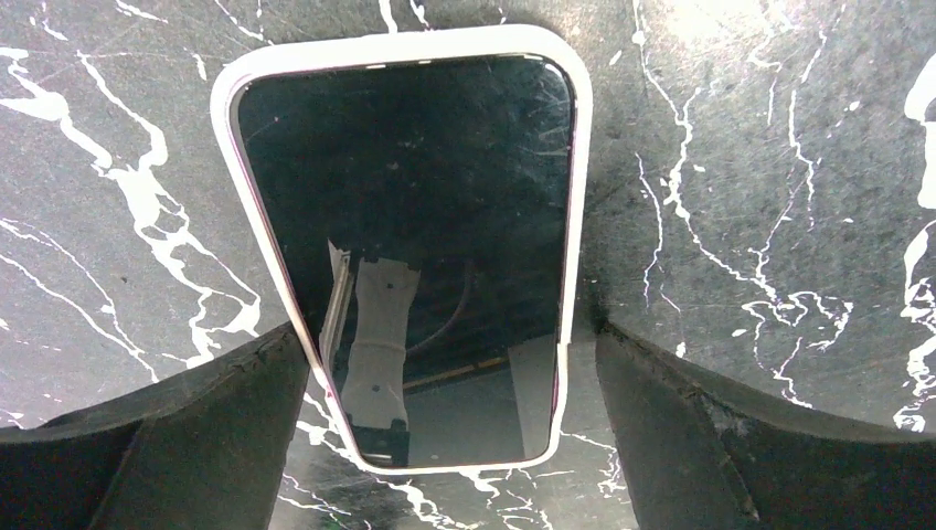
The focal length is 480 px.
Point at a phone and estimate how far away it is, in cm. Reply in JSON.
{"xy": [404, 137], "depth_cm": 9.9}
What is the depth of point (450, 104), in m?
0.10
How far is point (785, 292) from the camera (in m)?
0.14
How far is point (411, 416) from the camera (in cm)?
16.0
